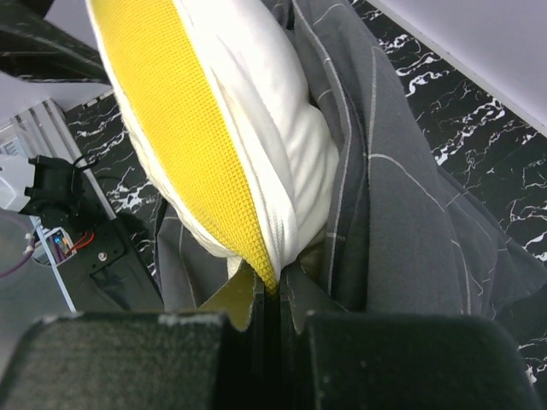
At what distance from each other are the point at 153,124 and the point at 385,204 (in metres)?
0.093

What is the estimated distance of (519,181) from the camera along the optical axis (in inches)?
22.40

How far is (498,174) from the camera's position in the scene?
0.576 metres

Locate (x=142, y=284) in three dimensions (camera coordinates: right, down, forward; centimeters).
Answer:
(-21.5, 12.2, 53.2)

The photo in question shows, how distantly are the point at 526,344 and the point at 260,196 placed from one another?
54.8 centimetres

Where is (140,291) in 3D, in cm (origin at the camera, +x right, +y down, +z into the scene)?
(-21.6, 13.2, 52.8)

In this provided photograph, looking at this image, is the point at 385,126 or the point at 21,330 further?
the point at 21,330

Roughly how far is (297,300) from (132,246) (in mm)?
534

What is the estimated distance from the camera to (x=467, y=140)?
0.606m

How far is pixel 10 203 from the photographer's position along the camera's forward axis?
1.398ft

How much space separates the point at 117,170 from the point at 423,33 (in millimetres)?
689

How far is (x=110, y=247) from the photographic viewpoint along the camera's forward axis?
553 mm

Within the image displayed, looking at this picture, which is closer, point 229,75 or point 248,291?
point 248,291

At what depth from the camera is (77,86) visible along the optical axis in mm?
714

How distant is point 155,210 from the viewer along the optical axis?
58.6 cm

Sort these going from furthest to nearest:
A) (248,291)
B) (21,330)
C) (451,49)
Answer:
(451,49), (21,330), (248,291)

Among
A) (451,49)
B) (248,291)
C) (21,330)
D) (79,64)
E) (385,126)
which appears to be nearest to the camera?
(248,291)

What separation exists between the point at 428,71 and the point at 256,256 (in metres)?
0.709

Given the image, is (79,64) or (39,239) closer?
(79,64)

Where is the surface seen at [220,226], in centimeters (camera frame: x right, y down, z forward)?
(-1.9, 0.6, 11.6)

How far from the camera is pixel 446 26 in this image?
26.31 inches

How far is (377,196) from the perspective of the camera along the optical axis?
124 millimetres

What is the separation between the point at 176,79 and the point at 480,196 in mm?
583
